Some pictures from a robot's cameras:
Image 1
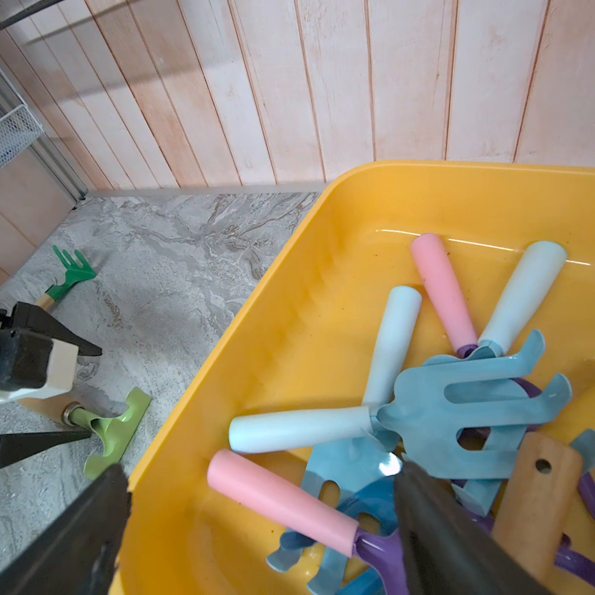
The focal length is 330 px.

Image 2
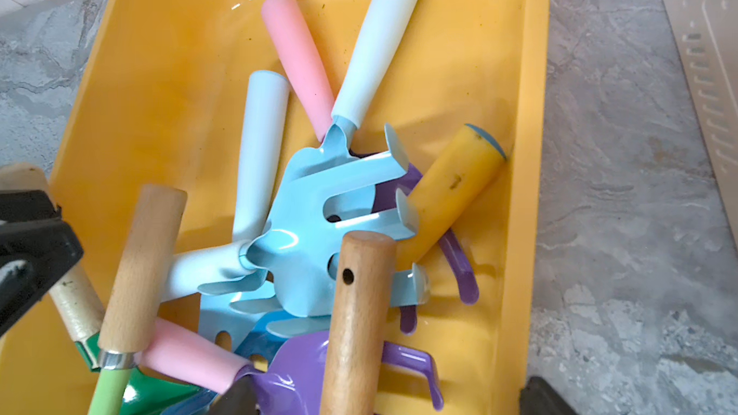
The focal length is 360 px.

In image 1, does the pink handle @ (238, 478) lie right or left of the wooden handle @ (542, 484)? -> left
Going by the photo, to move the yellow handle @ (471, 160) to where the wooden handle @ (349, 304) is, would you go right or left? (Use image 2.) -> left
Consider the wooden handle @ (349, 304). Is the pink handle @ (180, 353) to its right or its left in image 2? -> left
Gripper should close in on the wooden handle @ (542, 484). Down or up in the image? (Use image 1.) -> down
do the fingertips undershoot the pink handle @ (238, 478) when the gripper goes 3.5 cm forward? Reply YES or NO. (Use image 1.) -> YES
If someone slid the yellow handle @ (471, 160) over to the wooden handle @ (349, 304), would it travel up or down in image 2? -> down
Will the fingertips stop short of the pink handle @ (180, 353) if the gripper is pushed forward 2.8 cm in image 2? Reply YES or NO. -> YES
